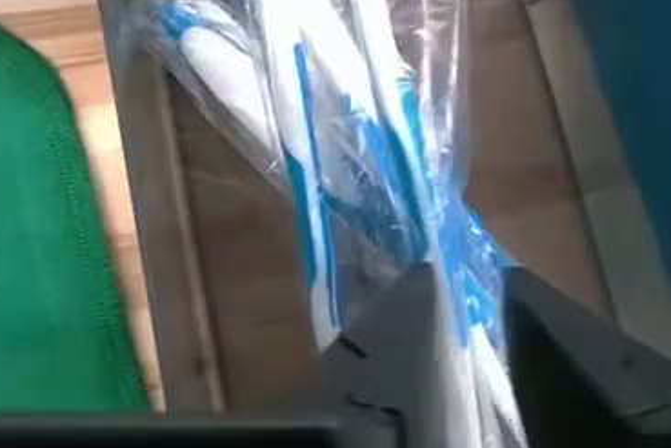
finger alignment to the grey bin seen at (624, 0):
5.6 centimeters to the right, 5.1 centimeters up.
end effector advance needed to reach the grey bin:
9.9 centimeters.
